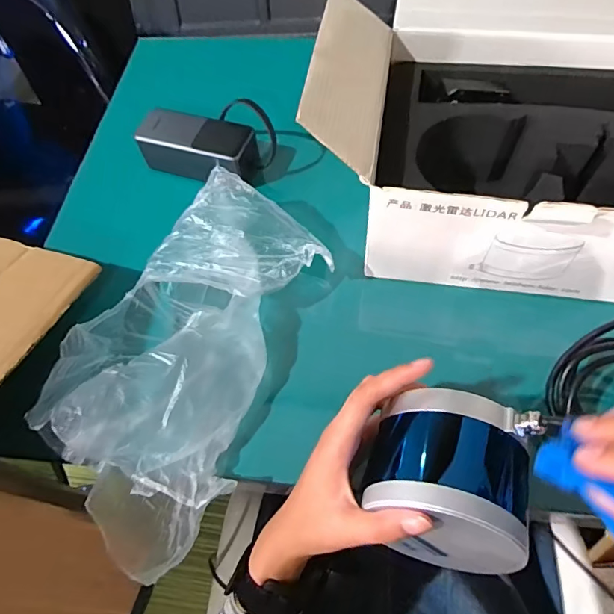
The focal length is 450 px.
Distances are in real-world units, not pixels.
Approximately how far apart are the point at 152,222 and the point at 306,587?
0.489 meters

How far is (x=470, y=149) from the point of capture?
1.433 ft

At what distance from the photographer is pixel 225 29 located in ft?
2.940

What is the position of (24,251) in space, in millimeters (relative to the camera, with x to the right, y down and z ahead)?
(-272, -54, 437)

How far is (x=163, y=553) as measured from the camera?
0.314 metres

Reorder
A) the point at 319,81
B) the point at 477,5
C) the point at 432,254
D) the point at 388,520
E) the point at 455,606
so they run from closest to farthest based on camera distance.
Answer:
1. the point at 388,520
2. the point at 319,81
3. the point at 432,254
4. the point at 455,606
5. the point at 477,5

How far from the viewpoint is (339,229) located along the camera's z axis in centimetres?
49.2

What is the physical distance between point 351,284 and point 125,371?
0.229 meters

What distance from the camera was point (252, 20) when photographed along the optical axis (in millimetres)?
877

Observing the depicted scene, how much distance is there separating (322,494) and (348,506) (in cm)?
2.1

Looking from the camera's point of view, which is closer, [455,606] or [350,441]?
[350,441]

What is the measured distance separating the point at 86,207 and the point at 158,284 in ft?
0.655

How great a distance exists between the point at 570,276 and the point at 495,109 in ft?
0.540

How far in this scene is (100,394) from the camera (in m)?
0.327

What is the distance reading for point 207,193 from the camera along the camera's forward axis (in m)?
0.428

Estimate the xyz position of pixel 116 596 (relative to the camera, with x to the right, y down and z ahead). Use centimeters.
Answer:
(-15.8, 24.0, 37.7)

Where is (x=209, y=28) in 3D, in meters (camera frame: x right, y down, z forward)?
(-0.192, -0.550, 0.897)

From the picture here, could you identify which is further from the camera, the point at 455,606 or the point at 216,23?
the point at 216,23

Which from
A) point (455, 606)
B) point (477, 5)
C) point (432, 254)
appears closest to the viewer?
point (432, 254)

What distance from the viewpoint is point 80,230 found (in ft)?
1.840

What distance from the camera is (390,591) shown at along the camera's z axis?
1.491 ft

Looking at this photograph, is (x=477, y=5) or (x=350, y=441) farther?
(x=477, y=5)

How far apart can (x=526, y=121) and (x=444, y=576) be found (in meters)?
0.452
